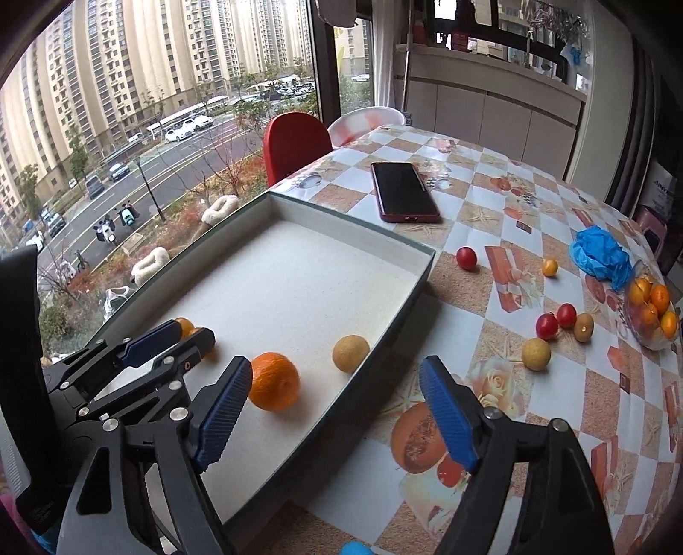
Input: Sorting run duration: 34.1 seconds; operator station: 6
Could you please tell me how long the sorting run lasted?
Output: 34.1 seconds
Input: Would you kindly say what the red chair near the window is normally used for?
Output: It is normally used for sitting on.
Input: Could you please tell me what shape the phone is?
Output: The phone is a flat rectangle with rounded corners.
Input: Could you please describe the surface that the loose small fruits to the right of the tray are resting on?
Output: They are resting on a table with a checkered, patterned covering.
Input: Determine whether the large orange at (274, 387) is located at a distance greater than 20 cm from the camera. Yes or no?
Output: No
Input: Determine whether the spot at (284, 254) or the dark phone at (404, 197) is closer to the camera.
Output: The spot at (284, 254)
